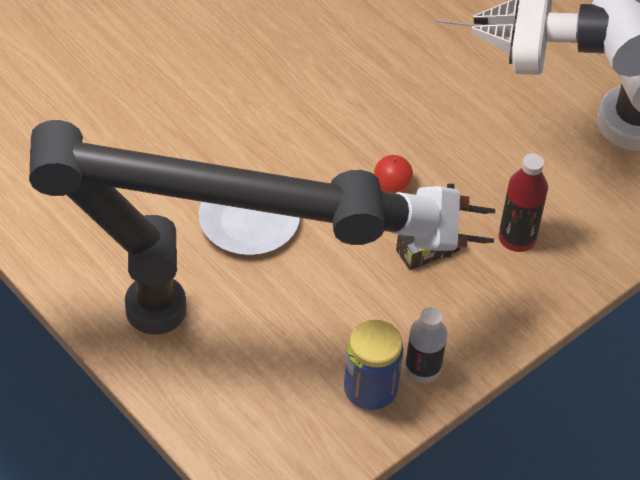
straight-line distance the jar seen at (373, 364) to the bottle seen at (426, 346): 0.09 m
lens-to-bottle seen at (426, 346) distance: 2.40 m
the jar seen at (373, 364) range from camera: 2.35 m
the spot at (51, 404) depth: 3.26 m
the spot at (529, 214) camera distance: 2.55 m
the spot at (610, 111) distance from viewpoint: 2.76 m
camera range to the spot at (261, 222): 2.63 m
depth of the spot at (278, 223): 2.63 m
